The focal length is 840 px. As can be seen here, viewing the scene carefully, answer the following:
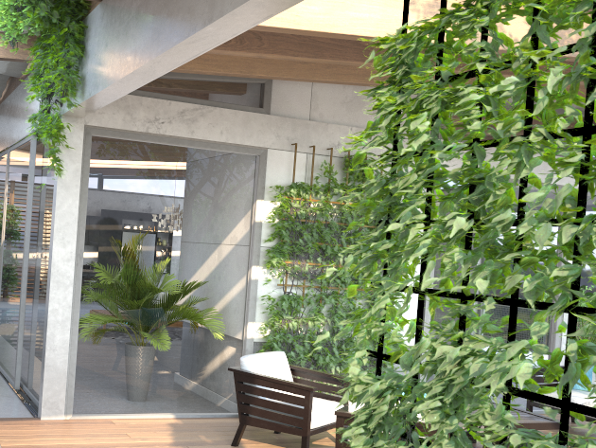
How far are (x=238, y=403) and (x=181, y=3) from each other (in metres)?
3.58

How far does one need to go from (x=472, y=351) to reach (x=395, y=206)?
57 centimetres

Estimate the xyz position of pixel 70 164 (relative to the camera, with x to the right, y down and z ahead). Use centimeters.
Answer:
(-202, -53, 737)

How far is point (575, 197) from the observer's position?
2060mm

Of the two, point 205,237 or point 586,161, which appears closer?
point 586,161

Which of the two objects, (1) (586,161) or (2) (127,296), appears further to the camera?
(2) (127,296)

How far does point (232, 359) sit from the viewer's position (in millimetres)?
8141

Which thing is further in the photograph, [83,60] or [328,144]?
[328,144]

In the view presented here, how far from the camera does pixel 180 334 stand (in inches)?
311

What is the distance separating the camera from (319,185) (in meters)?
8.56

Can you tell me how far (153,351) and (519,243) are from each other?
20.1 feet

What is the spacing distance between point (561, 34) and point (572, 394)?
12.5 feet

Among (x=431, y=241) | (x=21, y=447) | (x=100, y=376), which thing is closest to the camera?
(x=431, y=241)

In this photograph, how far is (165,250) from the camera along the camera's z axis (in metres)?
7.83

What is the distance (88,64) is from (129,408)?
10.5 feet

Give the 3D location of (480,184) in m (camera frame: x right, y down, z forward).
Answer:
(0.49, -0.11, 2.33)

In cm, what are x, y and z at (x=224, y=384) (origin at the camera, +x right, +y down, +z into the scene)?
(-72, 156, 811)

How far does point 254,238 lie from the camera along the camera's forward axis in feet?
26.9

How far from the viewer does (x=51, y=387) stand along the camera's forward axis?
7.28 m

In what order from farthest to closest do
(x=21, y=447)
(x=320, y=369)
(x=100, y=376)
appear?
(x=320, y=369) → (x=100, y=376) → (x=21, y=447)

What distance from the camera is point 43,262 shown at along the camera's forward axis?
814cm

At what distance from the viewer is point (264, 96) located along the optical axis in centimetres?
826

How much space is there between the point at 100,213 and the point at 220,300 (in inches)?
57.0
